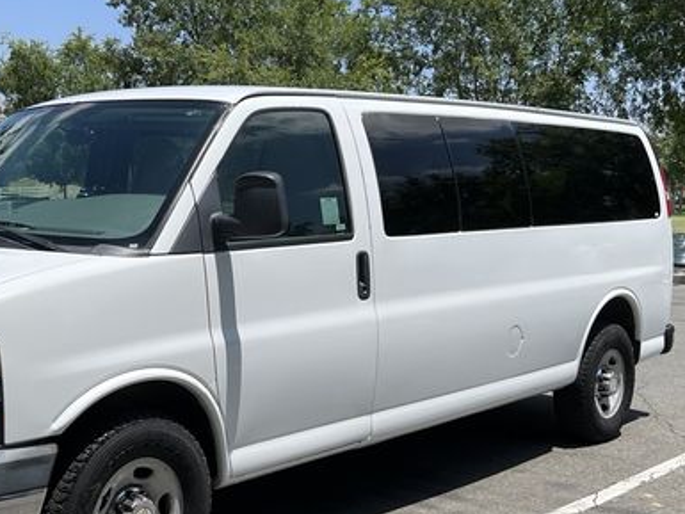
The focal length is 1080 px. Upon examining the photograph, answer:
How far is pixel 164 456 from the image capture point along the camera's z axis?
4.08 meters

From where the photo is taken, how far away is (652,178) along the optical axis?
774 centimetres

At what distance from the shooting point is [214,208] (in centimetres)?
433

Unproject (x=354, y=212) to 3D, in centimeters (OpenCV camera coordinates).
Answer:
(5, -20, 495)

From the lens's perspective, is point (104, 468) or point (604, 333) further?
point (604, 333)

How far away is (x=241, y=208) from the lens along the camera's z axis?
418 centimetres

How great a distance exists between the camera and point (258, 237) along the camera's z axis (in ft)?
14.3

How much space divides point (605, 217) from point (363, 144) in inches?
98.7

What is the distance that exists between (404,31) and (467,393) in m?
32.2

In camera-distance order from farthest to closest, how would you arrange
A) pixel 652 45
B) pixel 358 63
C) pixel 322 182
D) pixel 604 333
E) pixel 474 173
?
pixel 358 63, pixel 652 45, pixel 604 333, pixel 474 173, pixel 322 182

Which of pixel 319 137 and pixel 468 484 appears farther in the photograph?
pixel 468 484

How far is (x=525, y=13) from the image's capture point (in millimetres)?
35483

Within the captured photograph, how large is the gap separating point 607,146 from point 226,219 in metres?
3.79

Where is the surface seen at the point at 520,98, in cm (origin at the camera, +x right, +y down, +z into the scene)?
(568, -510, 3595)

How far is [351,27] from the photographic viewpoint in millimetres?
37155

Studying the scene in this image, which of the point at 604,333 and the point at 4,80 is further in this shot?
the point at 4,80

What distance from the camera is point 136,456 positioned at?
3974 millimetres

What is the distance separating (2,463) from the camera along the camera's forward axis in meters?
3.50

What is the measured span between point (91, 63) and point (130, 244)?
37703 millimetres

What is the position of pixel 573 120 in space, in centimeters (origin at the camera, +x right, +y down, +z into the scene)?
(143, -85, 695)

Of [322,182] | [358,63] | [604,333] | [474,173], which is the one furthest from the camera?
[358,63]

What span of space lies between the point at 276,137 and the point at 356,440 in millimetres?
1428

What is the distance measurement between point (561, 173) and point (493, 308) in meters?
1.22
